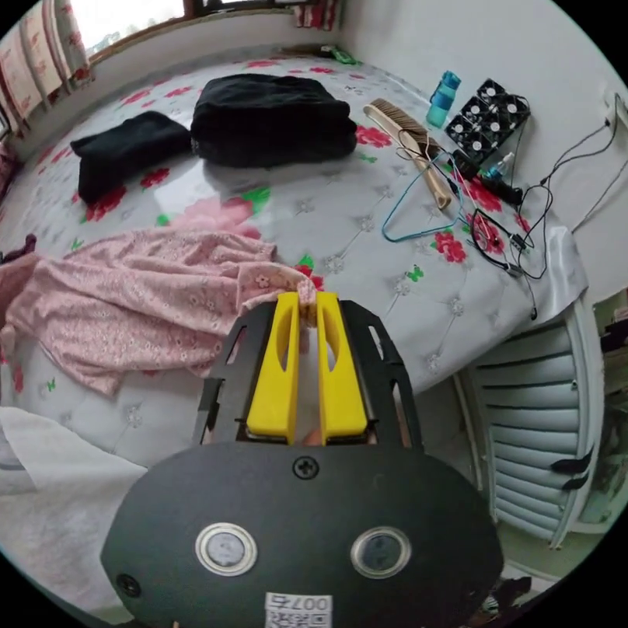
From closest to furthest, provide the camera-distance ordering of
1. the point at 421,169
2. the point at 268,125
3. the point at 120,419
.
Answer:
1. the point at 120,419
2. the point at 268,125
3. the point at 421,169

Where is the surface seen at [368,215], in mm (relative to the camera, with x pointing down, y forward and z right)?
(-220, 458, 125)

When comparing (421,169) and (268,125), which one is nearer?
(268,125)

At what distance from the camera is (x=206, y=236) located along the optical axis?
0.38 meters

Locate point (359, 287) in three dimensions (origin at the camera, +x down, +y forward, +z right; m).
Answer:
(-0.048, 0.402, 0.085)

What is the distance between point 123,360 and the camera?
29.1 cm

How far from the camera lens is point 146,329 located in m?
0.32

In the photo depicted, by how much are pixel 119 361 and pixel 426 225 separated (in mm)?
718

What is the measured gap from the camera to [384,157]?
0.54 m

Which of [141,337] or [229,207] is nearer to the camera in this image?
[141,337]

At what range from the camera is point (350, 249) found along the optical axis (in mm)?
425

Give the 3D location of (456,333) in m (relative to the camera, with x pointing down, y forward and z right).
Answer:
(0.044, 0.401, 0.296)

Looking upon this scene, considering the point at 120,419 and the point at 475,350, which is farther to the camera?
the point at 475,350

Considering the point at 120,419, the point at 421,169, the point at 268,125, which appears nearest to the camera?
the point at 120,419

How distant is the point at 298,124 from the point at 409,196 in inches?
13.19

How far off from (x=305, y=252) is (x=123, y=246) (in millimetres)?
418

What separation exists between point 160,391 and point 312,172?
583 mm

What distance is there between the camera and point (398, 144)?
57.7 cm

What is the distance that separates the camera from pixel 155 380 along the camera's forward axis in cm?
30.6

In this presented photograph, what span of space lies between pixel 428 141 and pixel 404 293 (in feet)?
1.91

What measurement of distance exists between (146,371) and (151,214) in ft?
1.24

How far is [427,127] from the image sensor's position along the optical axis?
2.192 feet

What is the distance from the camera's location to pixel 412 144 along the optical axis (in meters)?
0.53
